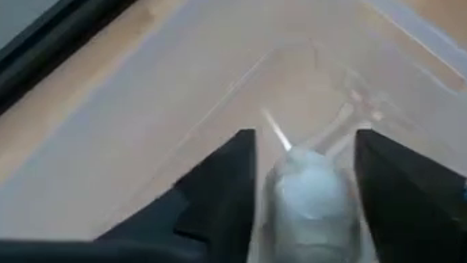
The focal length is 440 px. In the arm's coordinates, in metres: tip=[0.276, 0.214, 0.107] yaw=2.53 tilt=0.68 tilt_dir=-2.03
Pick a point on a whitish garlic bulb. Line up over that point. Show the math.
Whitish garlic bulb: pixel (312, 218)
Going straight down, the gripper lands at: (306, 156)
Gap right in the picture ≈ 0.001 m
Gap up in the picture ≈ -0.015 m
Picture right, in the arm's axes = (cos(yaw), sin(yaw)) = (cos(2.53), sin(2.53)) = (-0.819, 0.574)
Picture up, in the arm's axes = (-sin(yaw), cos(yaw)) = (-0.574, -0.819)
Move = gap right · picture right + gap up · picture up = 0.001 · (-0.819, 0.574) + (-0.015) · (-0.574, -0.819) = (0.008, 0.013) m
Target = tip + move = (0.276, 0.214) + (0.008, 0.013) = (0.284, 0.227) m
Distance to move = √(0.008² + 0.013²) = 0.015 m
Lined up already (within 0.02 m)? 0.015 < 0.02, so yes
